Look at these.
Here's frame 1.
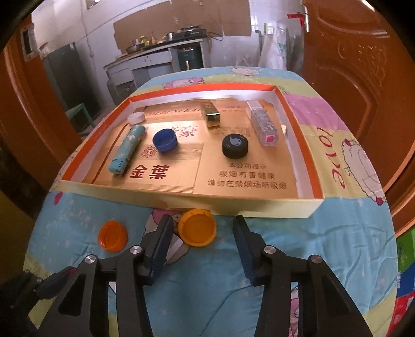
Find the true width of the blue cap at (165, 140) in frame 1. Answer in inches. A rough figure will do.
1
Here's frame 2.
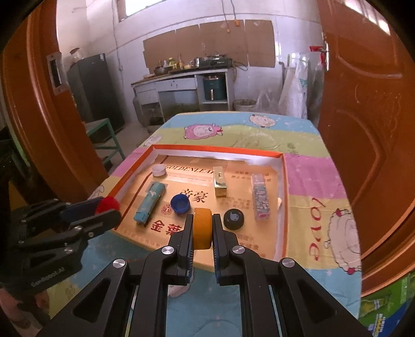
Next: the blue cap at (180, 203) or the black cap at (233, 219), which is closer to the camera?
black cap
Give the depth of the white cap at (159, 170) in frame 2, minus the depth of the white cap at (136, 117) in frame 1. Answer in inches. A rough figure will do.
3
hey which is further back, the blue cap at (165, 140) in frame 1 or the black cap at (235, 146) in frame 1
blue cap
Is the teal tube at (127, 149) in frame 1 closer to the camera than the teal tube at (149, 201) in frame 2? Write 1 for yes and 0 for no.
1
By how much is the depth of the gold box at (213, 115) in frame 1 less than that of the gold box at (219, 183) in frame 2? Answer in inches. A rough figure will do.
2
